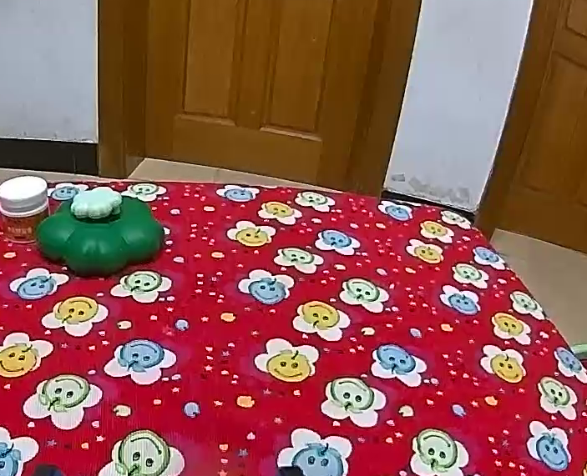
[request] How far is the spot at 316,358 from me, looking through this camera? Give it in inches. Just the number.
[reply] 12.1
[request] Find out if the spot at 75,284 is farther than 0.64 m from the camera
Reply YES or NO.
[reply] NO.
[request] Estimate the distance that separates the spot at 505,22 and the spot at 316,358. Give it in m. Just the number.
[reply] 1.521
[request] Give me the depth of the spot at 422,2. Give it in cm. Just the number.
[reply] 142.5
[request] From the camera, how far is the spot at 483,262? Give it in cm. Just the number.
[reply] 47.1
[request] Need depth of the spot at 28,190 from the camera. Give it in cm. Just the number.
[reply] 35.6
